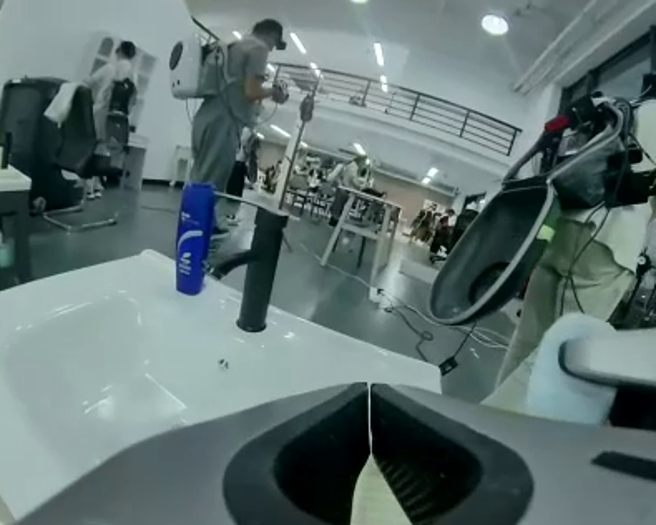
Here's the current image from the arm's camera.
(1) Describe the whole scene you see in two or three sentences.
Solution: A glossy white sink with a black faucet and a blue bottle fills the lower left, with my dark gripper jaws at the bottom of the view. Behind it is a large, bright room with tables, cables on the grey floor and several people, one of them wearing a headset and a white backpack-like device. A railing runs along an upper level, and a dark, pan-like object hangs at an angle on the right.
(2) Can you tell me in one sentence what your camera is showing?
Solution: A white sink with a black faucet and a blue bottle on its edge is in front of my gripper, in a large indoor workspace with people in the background.
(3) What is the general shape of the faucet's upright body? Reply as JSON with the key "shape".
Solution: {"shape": "cylindrical"}
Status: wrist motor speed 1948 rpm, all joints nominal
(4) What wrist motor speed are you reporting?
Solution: 1948 rpm
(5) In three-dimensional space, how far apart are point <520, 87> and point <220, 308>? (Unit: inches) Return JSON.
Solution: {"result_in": 272.9}
